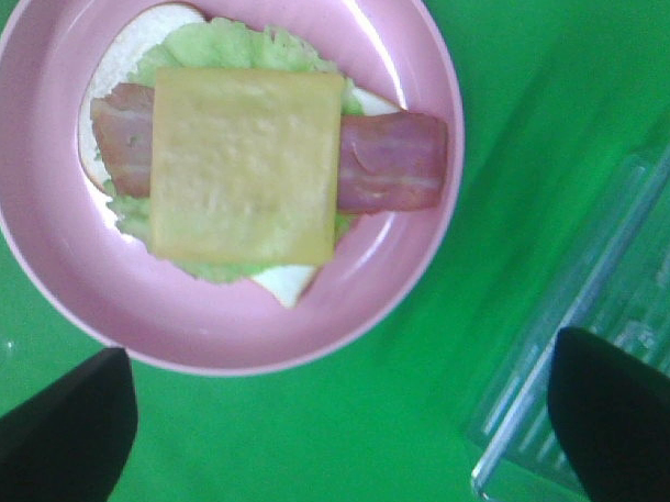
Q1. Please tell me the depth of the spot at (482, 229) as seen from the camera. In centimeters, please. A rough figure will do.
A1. approx. 28 centimeters

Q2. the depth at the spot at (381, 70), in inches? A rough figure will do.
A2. approx. 10 inches

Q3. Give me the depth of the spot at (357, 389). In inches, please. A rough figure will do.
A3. approx. 12 inches

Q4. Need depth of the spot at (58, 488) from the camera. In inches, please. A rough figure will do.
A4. approx. 4 inches

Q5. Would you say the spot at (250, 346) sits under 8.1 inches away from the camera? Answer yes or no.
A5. no

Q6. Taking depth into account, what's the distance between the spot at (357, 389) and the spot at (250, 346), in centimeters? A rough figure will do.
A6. approx. 7 centimeters

